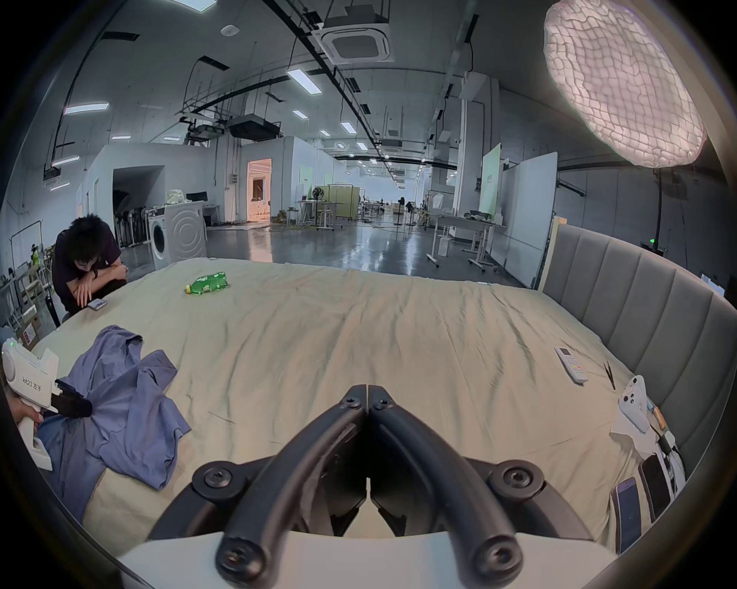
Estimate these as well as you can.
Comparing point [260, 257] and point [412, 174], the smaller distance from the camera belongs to point [260, 257].
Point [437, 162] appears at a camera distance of five hundred ninety-five centimetres.
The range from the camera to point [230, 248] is three hundred forty-eight centimetres.
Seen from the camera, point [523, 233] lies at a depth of two hundred forty-six centimetres.
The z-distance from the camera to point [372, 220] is six hundred forty-eight centimetres.
